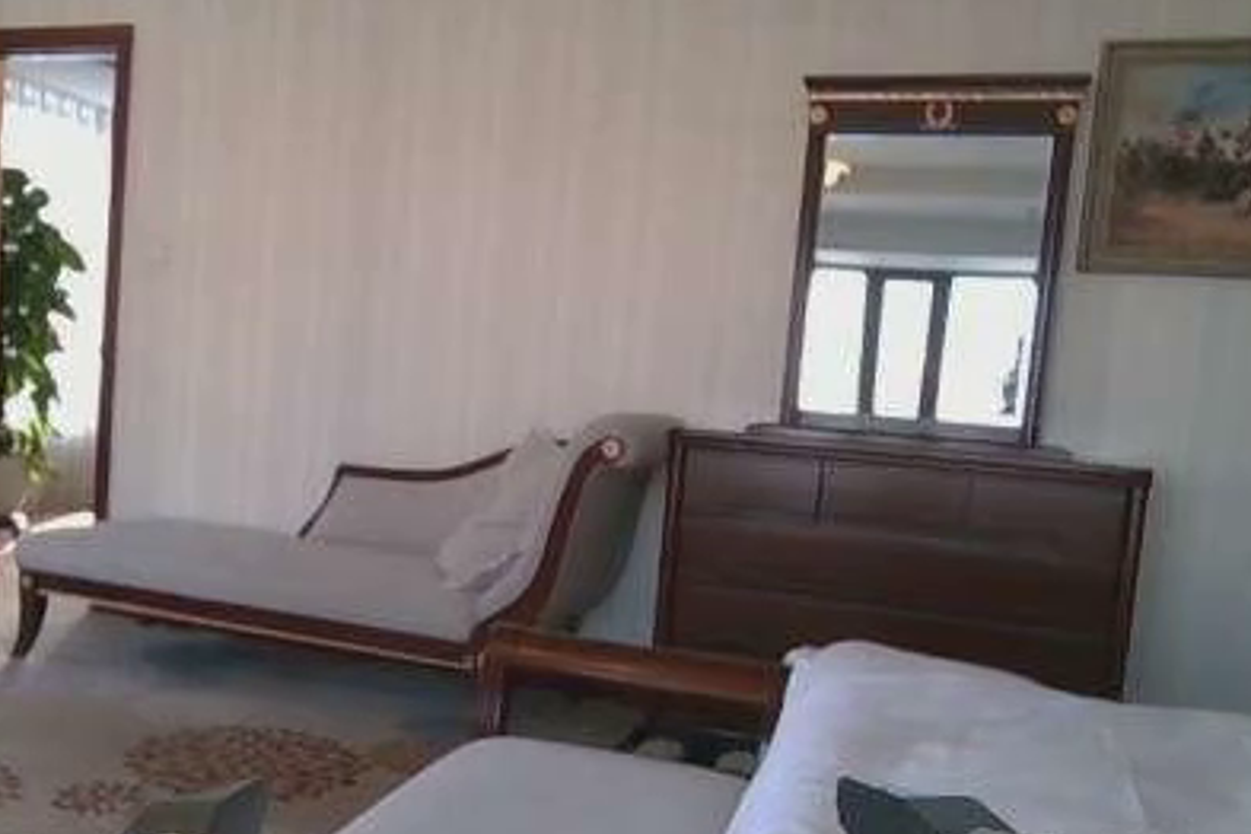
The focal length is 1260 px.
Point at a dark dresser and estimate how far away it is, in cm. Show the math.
Location: (978, 555)
Edges: (666, 526), (1134, 580)
Size in the image = sqrt((1134 - 666)^2 + (580 - 526)^2) = 471 px
True size ≈ 113.2 cm
Depth = focal length * true size / size in the image = 1260 * 113.2 / 471 = 302.8 cm
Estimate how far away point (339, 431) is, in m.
4.169
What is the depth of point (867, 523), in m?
3.170
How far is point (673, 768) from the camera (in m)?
1.775
